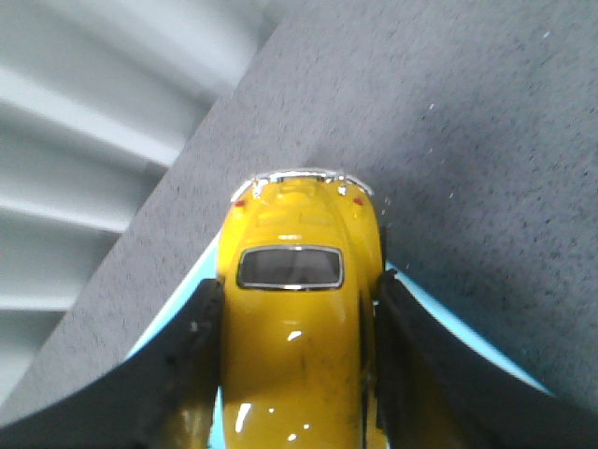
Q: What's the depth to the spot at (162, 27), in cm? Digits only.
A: 41.8
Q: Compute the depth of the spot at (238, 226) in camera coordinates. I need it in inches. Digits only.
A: 4.6
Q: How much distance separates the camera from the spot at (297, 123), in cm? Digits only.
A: 42.8
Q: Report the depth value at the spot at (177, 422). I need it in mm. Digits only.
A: 62
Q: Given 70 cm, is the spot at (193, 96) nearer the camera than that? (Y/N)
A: Y.
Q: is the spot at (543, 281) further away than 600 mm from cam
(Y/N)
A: N.
